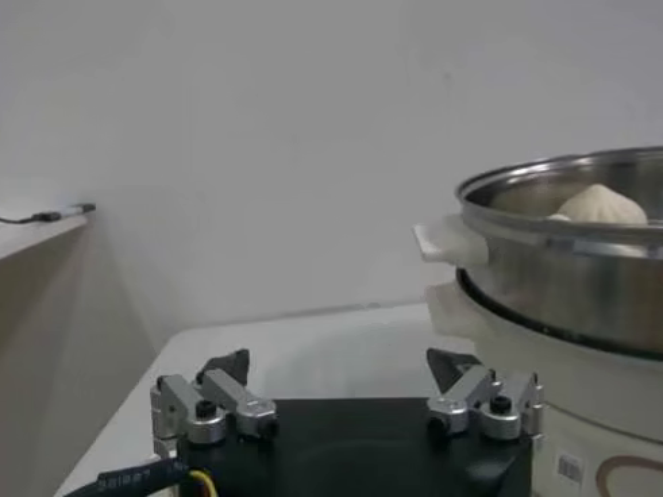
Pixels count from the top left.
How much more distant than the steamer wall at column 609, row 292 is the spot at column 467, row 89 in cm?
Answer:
37.0cm
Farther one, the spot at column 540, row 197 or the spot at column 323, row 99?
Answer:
the spot at column 323, row 99
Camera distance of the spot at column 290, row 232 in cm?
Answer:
67.1cm
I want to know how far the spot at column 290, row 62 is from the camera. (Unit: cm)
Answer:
60.5cm
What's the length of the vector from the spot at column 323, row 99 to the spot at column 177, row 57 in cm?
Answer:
21.0cm
